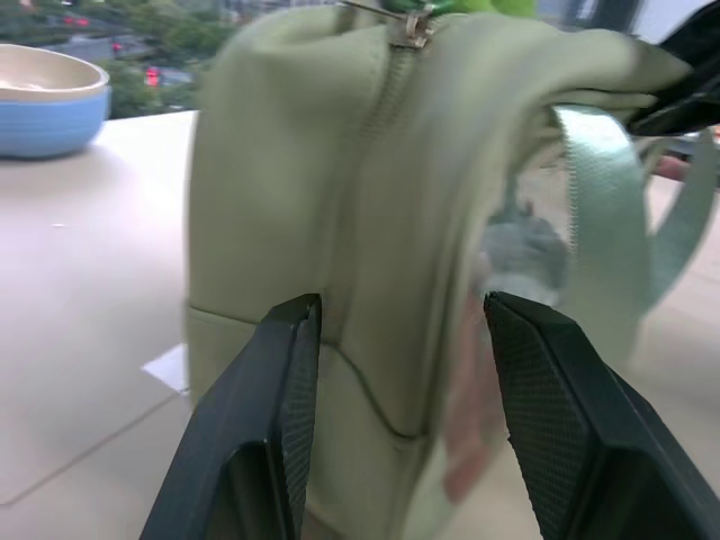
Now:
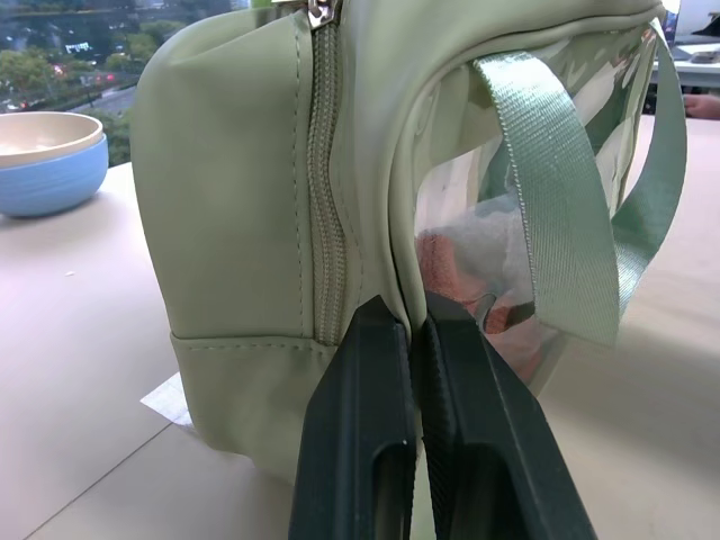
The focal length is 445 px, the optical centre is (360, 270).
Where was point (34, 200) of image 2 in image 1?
[22, 142]
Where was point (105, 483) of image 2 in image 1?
[106, 447]
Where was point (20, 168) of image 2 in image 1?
[15, 105]
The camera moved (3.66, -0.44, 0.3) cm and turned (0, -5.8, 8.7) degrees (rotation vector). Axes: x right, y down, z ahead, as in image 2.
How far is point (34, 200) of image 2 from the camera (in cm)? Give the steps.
In image 1: (22, 142)
Lens distortion: too large to triangulate
Depth ~ 42.3 cm
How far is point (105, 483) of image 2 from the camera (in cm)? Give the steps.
In image 1: (106, 447)
Lens distortion: small
With the camera's turn undone = (106, 447) rotated by (0, 5.8, -8.7) degrees = (190, 470)
Disparity in x = 190 - 105 = 85 px
Pixels from centre = 190 - 360 = -170 px
Depth = (focal length * move right - pixels from centre * move ahead) / disparity = (445 * 3.66 - (-170) * 0.3) / 85 = (1628.7 - (-51)) / 85 = 1679.7 / 85 = 19.8 cm
